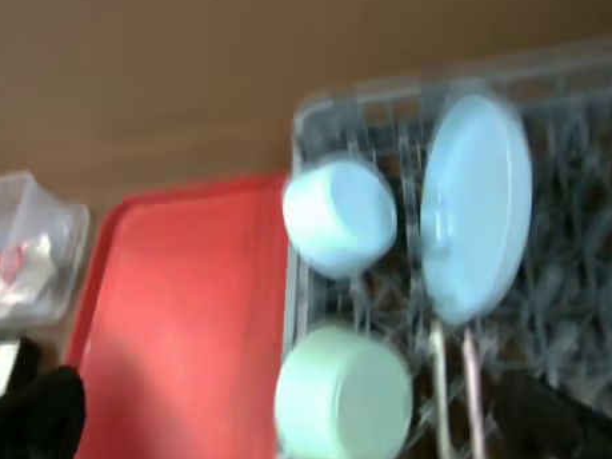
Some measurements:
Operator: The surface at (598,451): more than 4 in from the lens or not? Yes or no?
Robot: No
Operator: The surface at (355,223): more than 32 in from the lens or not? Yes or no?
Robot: No
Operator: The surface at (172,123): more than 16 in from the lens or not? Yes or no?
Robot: Yes
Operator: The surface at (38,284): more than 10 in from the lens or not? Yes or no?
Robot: Yes
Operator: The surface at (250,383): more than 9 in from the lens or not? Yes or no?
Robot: Yes
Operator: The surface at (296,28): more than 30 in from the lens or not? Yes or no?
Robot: No
